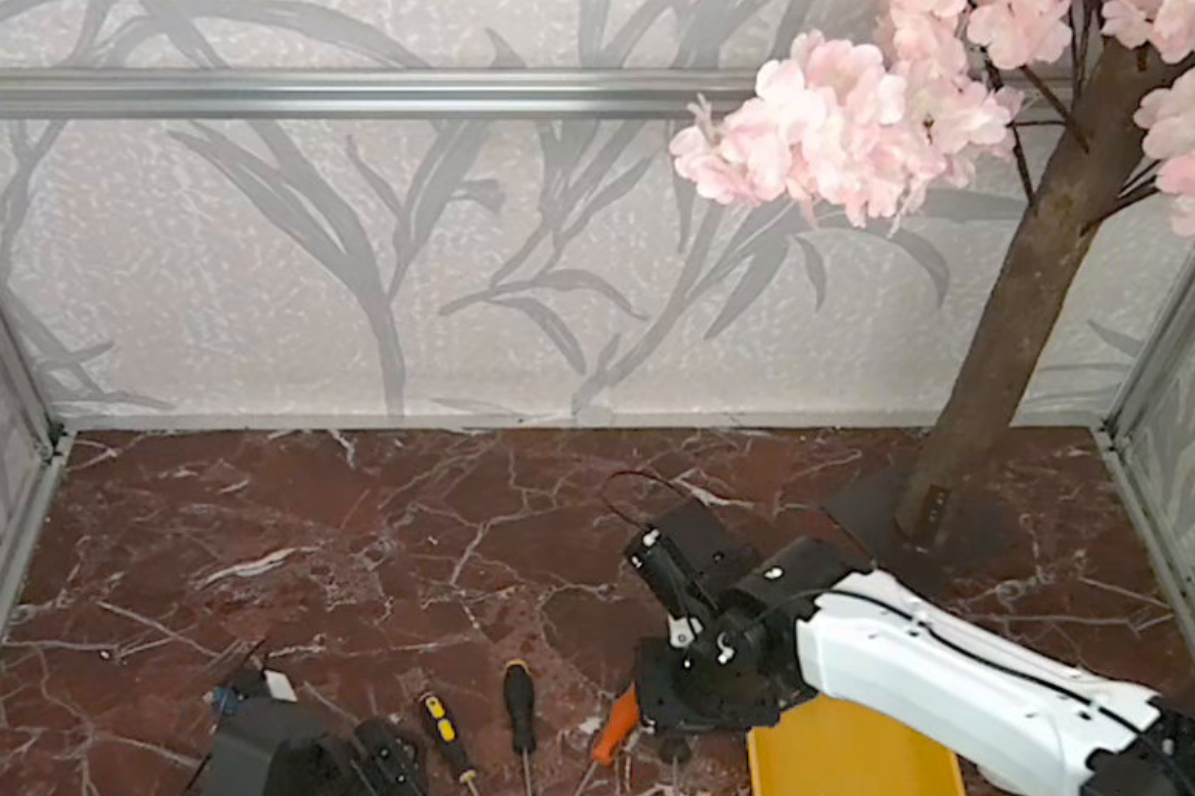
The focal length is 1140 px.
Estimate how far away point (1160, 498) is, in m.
1.220
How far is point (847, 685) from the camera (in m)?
0.624
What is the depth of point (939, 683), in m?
0.567
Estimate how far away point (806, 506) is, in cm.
116.6
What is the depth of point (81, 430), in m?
1.243
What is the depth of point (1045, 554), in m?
1.124
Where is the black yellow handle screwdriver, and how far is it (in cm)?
(436, 708), 98.4 cm
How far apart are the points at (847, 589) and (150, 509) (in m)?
0.781
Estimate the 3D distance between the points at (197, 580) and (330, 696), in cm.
19.4
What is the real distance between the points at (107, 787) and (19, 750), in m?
0.091
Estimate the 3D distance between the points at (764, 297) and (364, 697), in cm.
56.3
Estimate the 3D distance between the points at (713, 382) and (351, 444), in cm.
39.7
